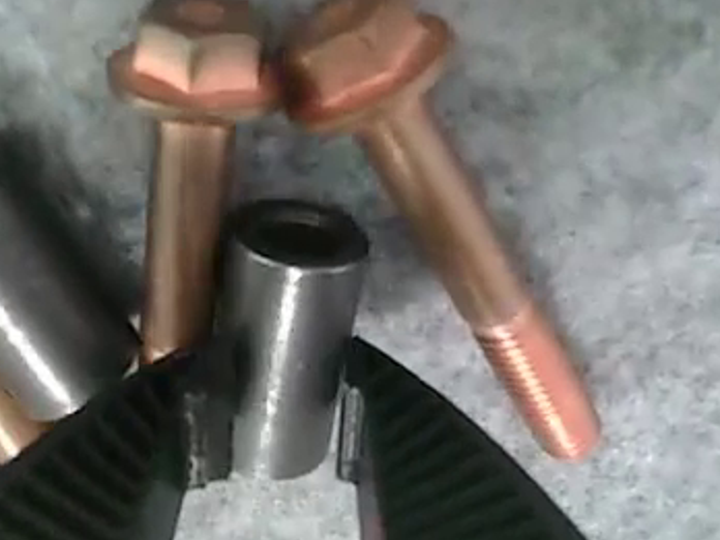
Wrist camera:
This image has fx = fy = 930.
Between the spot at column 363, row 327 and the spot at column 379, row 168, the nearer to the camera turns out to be the spot at column 379, row 168.
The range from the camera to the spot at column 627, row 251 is 130mm.
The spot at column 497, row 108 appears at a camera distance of 118mm.
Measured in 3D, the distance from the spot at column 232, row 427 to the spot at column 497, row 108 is 52mm.
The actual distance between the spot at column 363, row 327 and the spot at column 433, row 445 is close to 30mm.
